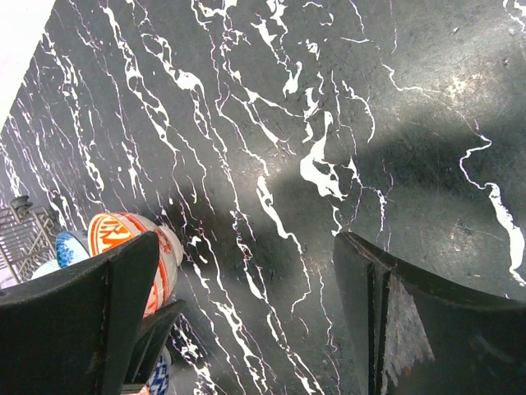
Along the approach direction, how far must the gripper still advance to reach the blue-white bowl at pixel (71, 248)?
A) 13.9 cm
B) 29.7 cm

A)

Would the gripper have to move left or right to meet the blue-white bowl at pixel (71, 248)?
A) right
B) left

B)

